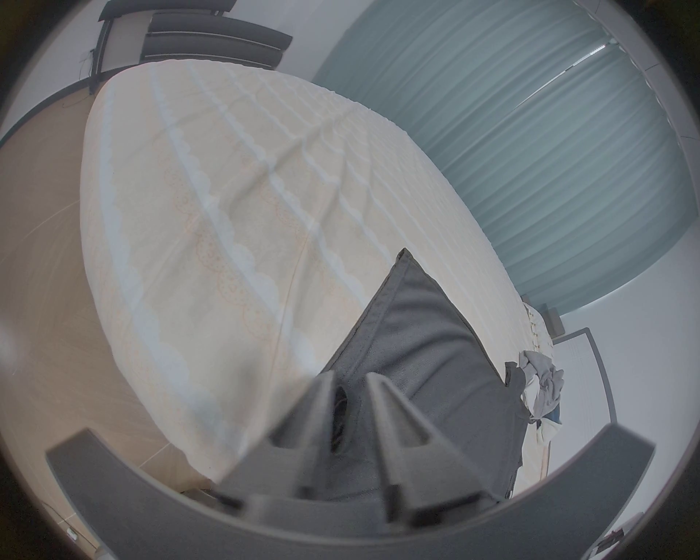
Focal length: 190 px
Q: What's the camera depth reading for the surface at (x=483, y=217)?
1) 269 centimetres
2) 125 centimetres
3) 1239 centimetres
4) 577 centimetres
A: 2) 125 centimetres
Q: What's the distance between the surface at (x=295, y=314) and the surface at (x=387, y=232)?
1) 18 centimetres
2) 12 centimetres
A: 1) 18 centimetres
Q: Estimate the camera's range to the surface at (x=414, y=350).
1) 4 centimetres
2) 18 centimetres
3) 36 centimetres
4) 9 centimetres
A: 2) 18 centimetres
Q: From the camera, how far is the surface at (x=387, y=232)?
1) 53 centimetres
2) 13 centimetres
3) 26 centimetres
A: 3) 26 centimetres
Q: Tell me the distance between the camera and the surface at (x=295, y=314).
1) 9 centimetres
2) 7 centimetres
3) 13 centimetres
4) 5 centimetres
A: 3) 13 centimetres
